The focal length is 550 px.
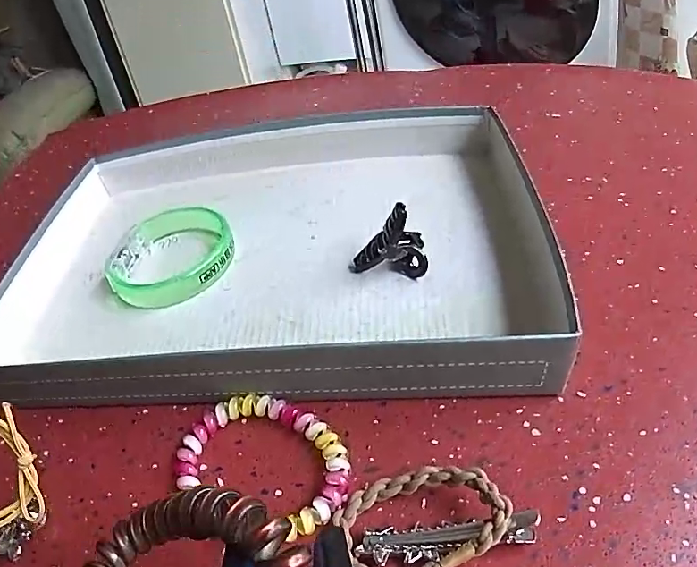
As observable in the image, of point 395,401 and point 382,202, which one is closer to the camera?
point 395,401

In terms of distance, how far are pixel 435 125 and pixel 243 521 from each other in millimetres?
312

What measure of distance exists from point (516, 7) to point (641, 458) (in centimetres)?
126.2

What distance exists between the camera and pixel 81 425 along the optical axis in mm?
232

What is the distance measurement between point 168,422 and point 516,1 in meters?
1.29

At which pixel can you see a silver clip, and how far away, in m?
[431, 541], 0.168 m

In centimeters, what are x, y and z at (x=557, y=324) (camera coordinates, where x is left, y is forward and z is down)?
(-8.8, 22.1, 1.4)

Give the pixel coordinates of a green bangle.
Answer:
(172, 269)

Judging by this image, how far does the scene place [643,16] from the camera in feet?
3.79

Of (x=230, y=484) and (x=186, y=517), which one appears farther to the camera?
(x=230, y=484)

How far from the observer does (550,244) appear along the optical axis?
0.785ft

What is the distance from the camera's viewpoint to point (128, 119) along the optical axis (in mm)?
540

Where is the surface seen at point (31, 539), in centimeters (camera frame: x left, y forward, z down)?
(13.5, 18.6, 10.4)

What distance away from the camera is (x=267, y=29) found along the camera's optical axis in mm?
1311

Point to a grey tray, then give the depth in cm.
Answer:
(262,384), 21.8 cm

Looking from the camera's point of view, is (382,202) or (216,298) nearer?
(216,298)

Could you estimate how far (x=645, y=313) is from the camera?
0.25 metres

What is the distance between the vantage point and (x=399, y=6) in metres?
1.21

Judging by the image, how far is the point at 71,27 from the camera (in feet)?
3.38

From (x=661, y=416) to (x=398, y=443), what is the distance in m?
0.12
